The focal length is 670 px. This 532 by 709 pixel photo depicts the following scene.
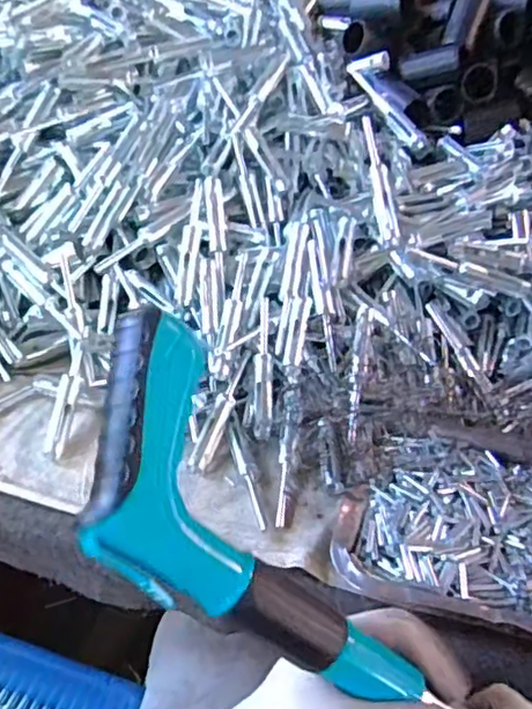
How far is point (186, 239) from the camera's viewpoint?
67.2 cm

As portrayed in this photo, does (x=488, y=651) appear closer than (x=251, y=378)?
Yes

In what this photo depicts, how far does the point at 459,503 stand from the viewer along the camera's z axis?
1.699 ft

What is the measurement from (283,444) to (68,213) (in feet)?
1.10

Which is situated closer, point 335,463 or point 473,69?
point 335,463

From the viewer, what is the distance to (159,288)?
2.250 feet

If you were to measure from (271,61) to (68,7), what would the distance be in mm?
223

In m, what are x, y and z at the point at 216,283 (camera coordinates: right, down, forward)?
(-0.048, -0.065, 0.661)

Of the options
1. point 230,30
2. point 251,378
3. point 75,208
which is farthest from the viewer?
point 230,30

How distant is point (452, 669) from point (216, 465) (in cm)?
27.5

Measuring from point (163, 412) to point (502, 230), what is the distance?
537 millimetres

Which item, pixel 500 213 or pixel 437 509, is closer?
pixel 437 509

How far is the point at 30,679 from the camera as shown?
2.190ft

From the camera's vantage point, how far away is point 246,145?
0.72 m

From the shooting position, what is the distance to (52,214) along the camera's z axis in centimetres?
71.2

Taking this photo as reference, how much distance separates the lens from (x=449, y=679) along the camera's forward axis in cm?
34.1

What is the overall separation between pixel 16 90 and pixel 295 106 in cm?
29.0

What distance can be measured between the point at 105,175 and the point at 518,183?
0.42 metres

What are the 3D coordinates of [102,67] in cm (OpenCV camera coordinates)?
(-17.5, -30.0, 77.1)

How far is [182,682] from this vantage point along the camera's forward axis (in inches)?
20.52

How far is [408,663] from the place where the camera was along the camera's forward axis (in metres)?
0.33

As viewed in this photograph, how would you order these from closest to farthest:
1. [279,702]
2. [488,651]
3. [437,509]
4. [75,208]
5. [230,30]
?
[279,702], [488,651], [437,509], [75,208], [230,30]

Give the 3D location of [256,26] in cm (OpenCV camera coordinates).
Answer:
(-1.1, -34.8, 78.8)
